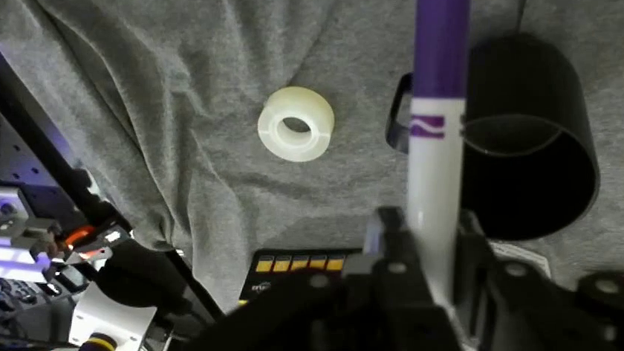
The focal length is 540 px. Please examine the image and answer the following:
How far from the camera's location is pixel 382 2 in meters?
0.341

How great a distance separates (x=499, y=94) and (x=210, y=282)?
379 mm

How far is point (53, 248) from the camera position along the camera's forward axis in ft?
1.752

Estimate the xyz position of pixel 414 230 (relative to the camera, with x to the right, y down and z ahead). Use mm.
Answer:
(28, 15, 148)

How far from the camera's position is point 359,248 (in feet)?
1.581

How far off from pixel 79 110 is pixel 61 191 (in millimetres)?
124

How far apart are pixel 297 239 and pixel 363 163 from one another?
112 mm

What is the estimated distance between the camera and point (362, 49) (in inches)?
14.29

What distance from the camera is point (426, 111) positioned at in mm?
143

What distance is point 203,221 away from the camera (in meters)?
0.496

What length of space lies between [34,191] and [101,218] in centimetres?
6.5

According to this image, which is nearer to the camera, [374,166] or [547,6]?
[547,6]

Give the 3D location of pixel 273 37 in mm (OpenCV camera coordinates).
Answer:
(-26, -93, 373)

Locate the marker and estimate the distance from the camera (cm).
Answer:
[441, 29], 13.9 cm

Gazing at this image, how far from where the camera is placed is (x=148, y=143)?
441 millimetres

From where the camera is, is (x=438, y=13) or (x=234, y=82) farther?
(x=234, y=82)

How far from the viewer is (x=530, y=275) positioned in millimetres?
124

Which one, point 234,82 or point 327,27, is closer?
point 327,27
